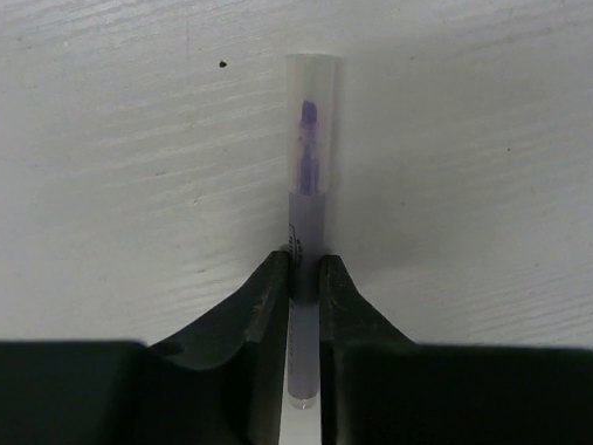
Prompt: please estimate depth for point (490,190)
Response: about 138 millimeters

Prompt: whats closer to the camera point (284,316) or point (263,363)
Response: point (263,363)

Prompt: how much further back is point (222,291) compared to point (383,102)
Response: about 25 millimeters

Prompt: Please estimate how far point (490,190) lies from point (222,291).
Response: about 92 millimeters

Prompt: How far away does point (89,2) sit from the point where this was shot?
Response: about 122 millimeters

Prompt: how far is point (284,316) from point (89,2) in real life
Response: about 98 millimeters

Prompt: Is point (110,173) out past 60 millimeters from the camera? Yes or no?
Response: yes

